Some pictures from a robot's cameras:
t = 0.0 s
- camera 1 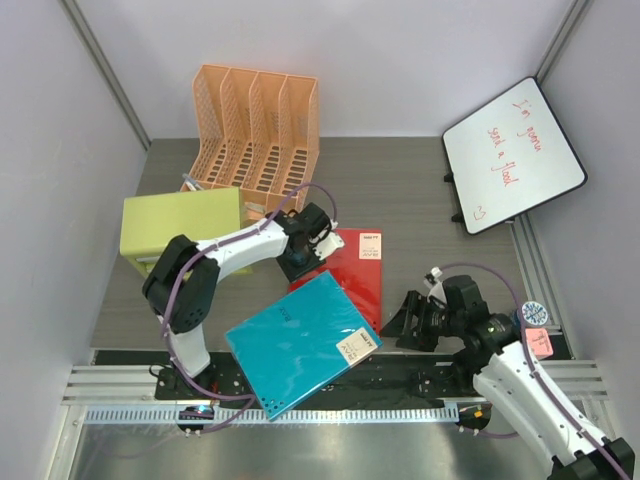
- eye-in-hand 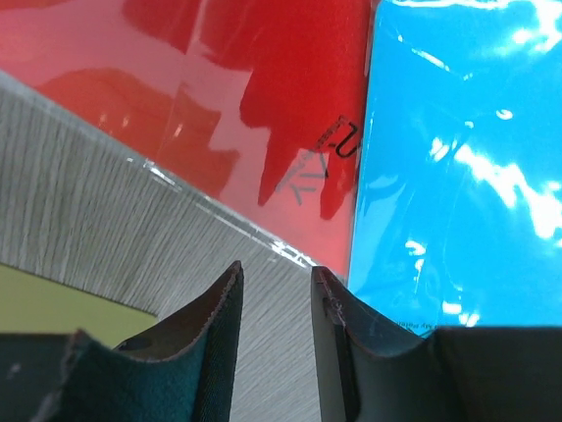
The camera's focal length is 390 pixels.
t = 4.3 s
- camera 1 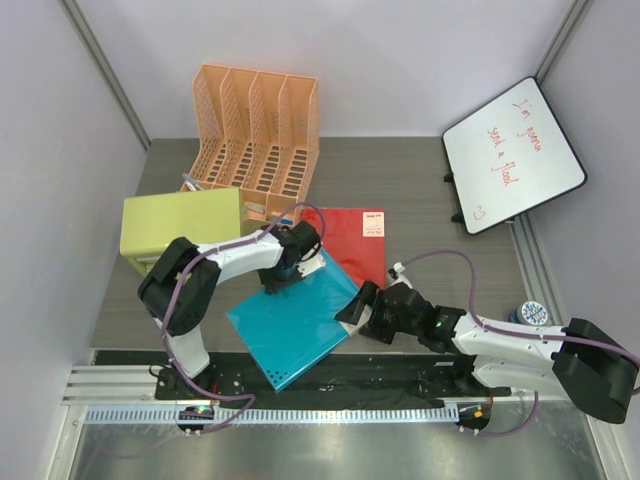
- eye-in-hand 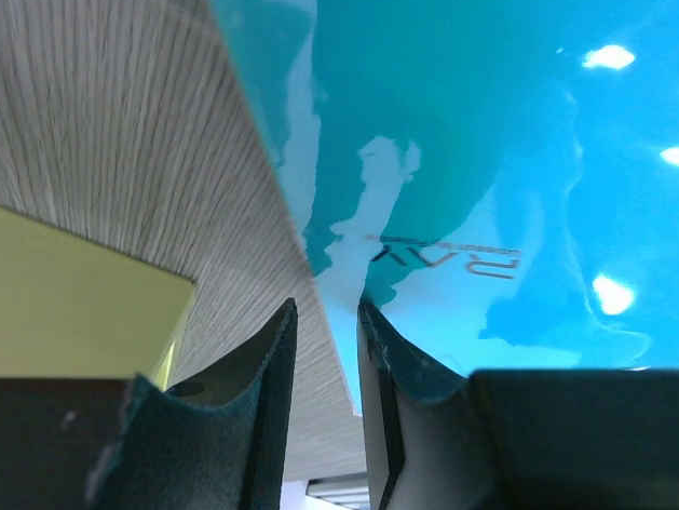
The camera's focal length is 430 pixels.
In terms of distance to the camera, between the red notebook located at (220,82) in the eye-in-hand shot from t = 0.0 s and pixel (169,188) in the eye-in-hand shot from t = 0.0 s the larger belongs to pixel (169,188) in the eye-in-hand shot from t = 0.0 s.
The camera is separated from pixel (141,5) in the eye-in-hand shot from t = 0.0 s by 121mm.
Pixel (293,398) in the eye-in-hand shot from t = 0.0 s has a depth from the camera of 273mm.
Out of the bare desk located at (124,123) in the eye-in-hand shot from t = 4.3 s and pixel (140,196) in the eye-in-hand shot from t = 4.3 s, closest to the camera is the bare desk located at (124,123) in the eye-in-hand shot from t = 4.3 s.
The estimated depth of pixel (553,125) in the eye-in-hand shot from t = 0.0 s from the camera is 128mm.
